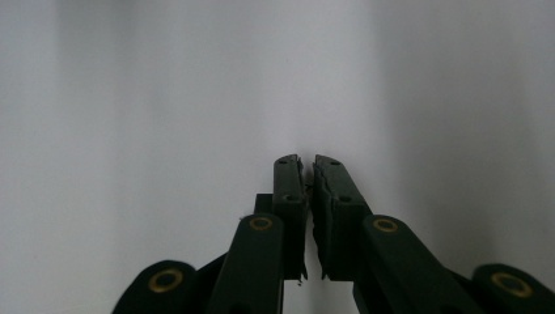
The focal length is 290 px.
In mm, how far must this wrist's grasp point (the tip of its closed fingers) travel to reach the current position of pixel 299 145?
12

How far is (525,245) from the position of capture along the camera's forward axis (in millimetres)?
103

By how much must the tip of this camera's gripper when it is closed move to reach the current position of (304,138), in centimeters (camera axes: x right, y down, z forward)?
(0.2, -1.4, 0.6)

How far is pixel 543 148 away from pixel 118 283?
178 mm

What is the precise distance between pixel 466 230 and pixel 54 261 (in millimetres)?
172

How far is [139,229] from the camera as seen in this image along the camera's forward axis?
0.122m

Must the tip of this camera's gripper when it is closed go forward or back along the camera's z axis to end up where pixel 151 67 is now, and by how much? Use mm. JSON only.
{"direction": "forward", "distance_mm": 19}

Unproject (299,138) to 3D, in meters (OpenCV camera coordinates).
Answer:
(0.009, -0.008, 0.118)

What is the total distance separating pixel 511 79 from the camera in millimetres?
111

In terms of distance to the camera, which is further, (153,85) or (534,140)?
(153,85)

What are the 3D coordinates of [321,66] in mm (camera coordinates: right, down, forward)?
(19, -39, 121)

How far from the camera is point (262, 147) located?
0.120 meters

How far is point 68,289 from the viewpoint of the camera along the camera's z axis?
123 mm

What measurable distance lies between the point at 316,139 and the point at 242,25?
62 millimetres

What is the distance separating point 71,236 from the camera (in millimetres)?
126

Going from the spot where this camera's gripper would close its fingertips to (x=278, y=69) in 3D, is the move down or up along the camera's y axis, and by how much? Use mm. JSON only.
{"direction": "up", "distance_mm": 44}

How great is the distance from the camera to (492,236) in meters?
0.105

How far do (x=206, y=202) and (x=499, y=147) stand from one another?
11.8cm

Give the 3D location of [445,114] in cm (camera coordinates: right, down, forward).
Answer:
(6.7, -1.7, 11.2)

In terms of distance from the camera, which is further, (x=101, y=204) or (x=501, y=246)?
(x=101, y=204)

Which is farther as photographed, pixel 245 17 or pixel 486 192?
pixel 245 17

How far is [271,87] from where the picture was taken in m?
0.123

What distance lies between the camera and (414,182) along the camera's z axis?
0.363 ft

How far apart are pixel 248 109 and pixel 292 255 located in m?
0.070

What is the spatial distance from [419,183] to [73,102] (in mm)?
158
